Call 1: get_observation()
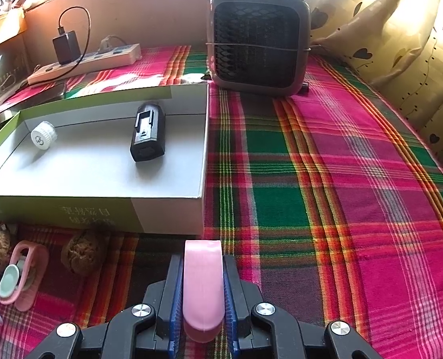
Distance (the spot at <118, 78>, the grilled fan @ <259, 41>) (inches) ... 9.1
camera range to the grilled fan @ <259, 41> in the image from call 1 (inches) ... 9.4
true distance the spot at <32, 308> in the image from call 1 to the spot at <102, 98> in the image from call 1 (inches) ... 8.2
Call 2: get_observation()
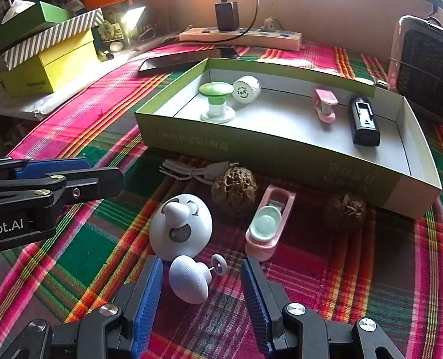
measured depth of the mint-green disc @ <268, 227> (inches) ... 5.0
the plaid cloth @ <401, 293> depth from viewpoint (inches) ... 4.3
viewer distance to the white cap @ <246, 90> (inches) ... 9.6
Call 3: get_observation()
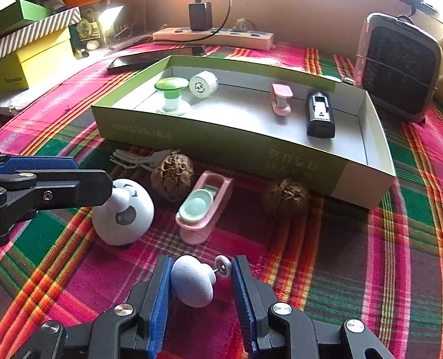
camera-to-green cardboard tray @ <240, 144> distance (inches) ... 6.4
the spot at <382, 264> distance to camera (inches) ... 5.1
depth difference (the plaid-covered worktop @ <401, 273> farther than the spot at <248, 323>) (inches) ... 2.0
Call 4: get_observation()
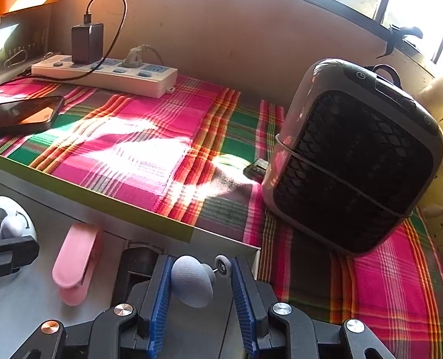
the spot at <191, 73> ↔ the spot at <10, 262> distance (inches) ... 16.9
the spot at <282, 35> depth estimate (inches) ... 14.2
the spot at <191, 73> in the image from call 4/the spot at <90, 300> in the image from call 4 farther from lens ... spot at <191, 73> in the image from call 4
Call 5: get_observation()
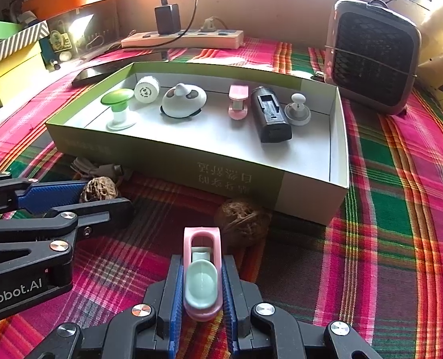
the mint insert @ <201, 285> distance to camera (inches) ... 3.9
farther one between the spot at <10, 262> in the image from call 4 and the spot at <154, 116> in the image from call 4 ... spot at <154, 116> in the image from call 4
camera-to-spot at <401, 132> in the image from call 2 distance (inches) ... 8.3
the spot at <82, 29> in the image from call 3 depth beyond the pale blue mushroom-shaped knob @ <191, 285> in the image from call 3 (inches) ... 15.9
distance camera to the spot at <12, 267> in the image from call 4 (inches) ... 3.5
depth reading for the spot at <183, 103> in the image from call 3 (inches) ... 9.7
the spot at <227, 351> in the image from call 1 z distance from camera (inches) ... 4.0
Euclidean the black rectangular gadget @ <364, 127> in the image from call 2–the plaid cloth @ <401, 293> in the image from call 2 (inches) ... 5.5
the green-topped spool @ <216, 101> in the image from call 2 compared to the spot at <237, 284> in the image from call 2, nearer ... spot at <237, 284> in the image from call 2
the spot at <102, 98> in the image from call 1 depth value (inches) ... 9.0
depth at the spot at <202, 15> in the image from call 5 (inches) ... 20.6
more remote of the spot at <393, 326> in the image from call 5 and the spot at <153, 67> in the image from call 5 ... spot at <153, 67> in the image from call 5
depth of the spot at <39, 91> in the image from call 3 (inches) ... 14.0
